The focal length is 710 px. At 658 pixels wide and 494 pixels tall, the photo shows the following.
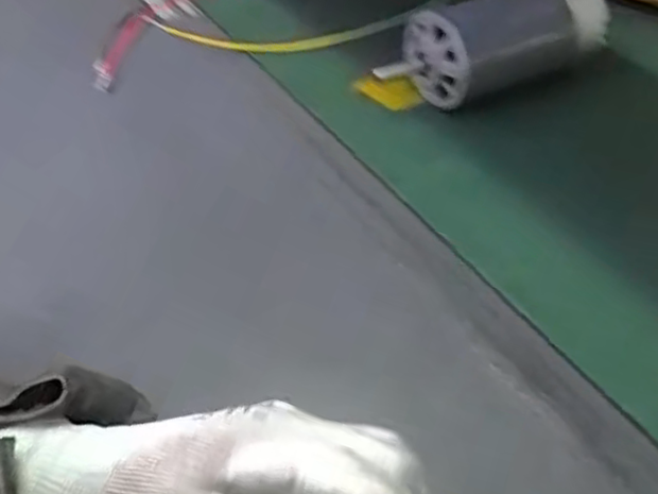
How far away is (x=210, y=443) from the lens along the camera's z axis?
0.237 meters

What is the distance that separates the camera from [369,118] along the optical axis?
608 mm

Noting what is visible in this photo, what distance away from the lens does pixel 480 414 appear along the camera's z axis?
1.276 feet

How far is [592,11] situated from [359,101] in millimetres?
226

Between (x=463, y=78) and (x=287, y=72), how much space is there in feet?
0.539

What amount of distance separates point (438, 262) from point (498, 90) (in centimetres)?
24.6

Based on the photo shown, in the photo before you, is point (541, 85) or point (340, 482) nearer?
point (340, 482)

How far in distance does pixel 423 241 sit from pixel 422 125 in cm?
16.3

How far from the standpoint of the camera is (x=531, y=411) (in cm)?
38.2

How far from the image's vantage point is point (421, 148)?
57.8 cm

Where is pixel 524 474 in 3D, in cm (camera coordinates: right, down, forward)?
(9.9, 11.5, 35.8)

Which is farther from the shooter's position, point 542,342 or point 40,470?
point 542,342

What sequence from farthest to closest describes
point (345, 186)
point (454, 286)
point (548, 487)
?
point (345, 186), point (454, 286), point (548, 487)

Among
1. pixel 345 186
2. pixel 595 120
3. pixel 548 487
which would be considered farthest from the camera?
pixel 595 120

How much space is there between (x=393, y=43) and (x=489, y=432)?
41.0 centimetres

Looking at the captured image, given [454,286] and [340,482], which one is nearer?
[340,482]

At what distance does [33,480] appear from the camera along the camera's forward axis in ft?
0.821

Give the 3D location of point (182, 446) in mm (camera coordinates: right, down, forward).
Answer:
(-47, 64, 237)

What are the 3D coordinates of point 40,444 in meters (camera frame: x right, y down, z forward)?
(-0.099, 0.068, 0.260)

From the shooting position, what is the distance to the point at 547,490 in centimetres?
34.9

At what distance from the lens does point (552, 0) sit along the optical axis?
2.026ft

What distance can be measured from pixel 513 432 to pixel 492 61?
375 millimetres

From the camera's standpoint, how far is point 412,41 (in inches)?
23.65
